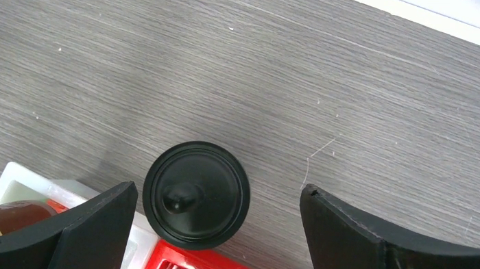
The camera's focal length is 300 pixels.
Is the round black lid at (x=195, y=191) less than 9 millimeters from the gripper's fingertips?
No.

